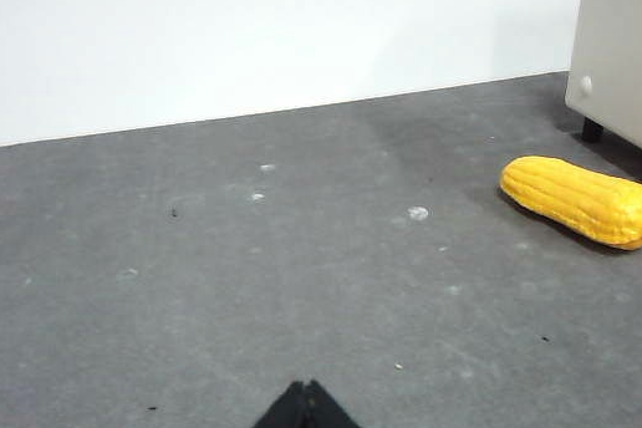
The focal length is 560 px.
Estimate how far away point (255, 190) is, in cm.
52.6
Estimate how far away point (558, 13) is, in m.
0.729
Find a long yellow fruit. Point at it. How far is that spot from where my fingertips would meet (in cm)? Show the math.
Where the fingertips would meet: at (308, 421), depth ≈ 12.3 cm
Long yellow fruit: at (614, 210), depth ≈ 36.6 cm
Ahead = object depth − fingertip depth = 36.6 − 12.3 = 24.3 cm
Right of the fingertips ≈ 19.9 cm
Down from the fingertips ≈ -7.8 cm
Total distance = √(ahead² + right² + down²) = √(24.3² + 19.9² + (-7.8)²) = 32.4 cm
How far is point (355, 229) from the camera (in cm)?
44.6
